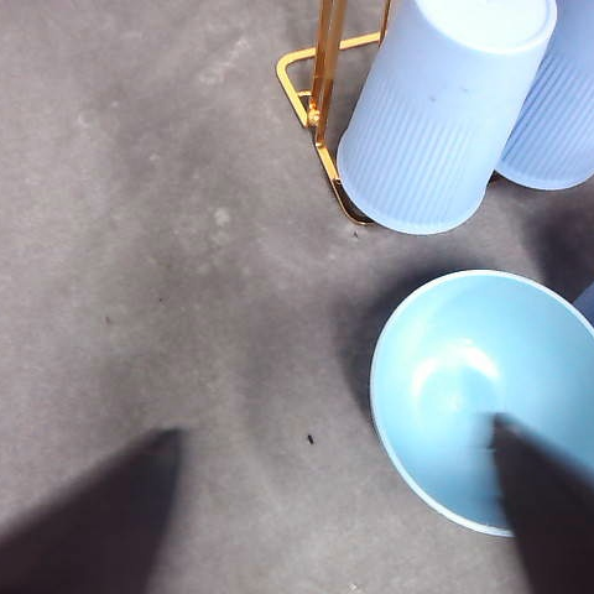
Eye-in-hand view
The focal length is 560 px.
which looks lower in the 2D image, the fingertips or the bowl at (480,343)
the fingertips
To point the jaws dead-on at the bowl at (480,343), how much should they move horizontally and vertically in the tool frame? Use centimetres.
8.0 cm right, 6.4 cm down
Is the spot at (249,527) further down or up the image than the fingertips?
down
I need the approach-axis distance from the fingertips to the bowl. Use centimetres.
around 18.4 cm
